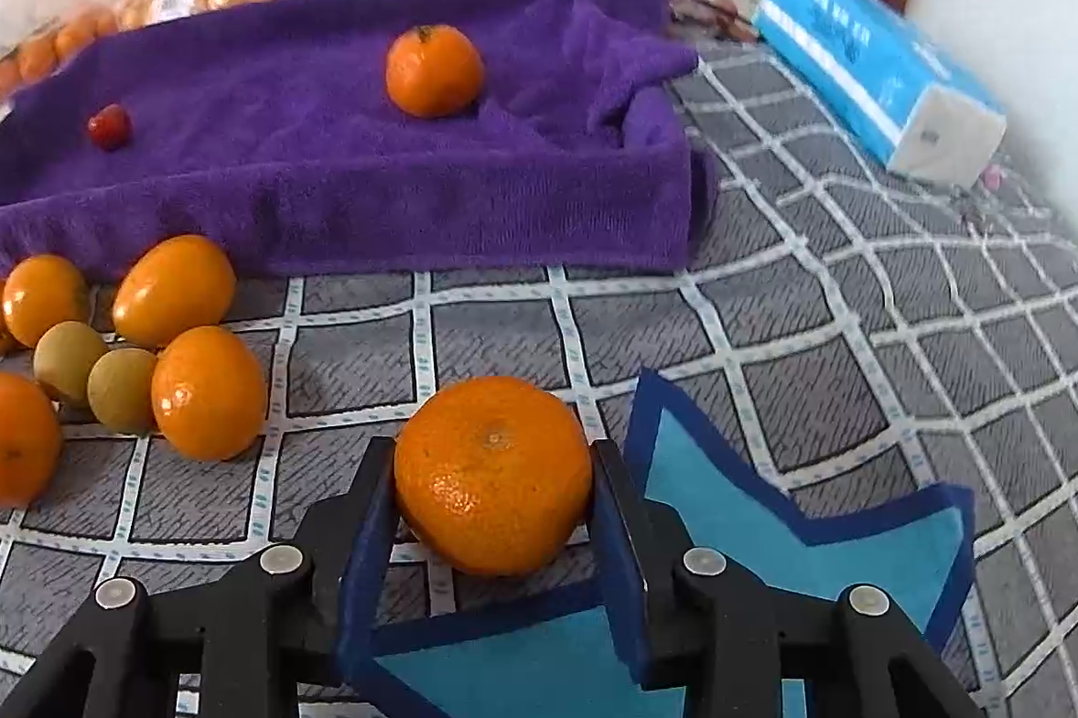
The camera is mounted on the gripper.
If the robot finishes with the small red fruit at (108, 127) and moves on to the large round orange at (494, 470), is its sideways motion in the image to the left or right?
right
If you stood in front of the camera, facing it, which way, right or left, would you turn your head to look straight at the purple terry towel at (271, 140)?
right
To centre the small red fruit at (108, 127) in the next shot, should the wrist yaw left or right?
left
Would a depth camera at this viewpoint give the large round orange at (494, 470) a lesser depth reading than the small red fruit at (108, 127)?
yes
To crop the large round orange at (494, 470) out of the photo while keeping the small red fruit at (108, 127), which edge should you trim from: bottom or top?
bottom
